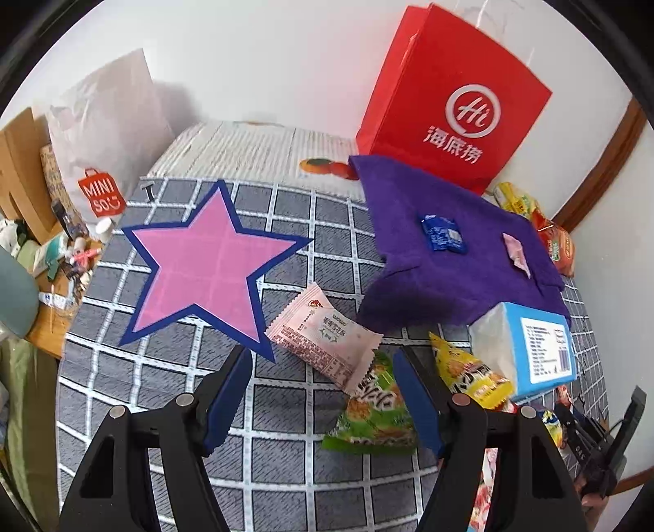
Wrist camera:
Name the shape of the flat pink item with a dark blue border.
It is a five-pointed star.
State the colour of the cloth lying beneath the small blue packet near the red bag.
The cloth is purple.
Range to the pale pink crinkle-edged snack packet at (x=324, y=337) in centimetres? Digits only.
17.6
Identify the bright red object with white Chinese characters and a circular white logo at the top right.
It is a shopping bag.
